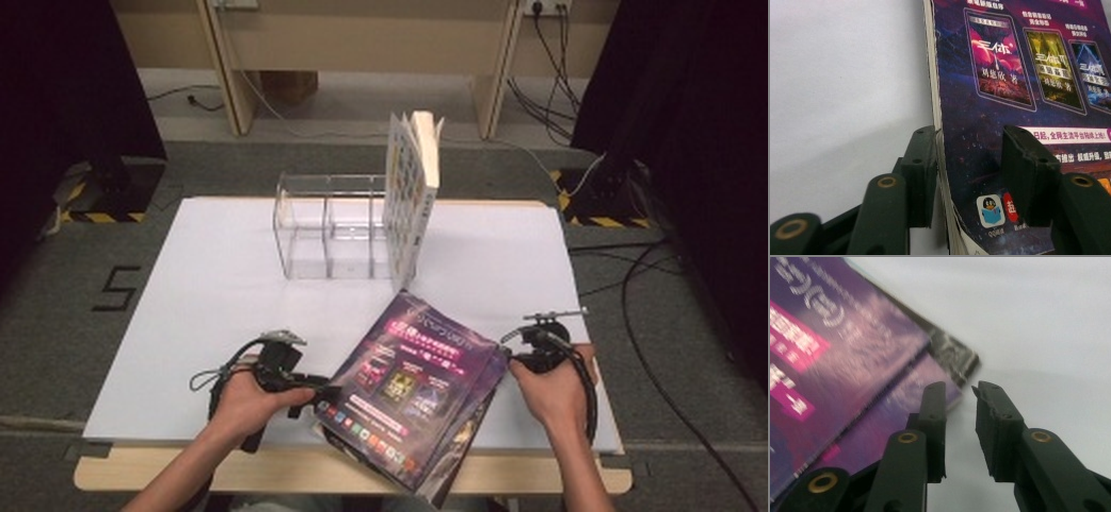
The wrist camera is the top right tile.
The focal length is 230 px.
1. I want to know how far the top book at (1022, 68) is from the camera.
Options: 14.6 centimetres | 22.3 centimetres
14.6 centimetres
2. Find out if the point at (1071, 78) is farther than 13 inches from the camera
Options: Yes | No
No
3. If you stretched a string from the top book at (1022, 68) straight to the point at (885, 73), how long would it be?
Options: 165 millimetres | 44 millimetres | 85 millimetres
85 millimetres
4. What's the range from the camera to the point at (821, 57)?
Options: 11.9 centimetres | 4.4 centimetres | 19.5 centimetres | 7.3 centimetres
11.9 centimetres
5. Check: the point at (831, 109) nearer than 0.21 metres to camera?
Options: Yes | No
Yes
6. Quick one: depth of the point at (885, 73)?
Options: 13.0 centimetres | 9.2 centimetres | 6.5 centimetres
13.0 centimetres
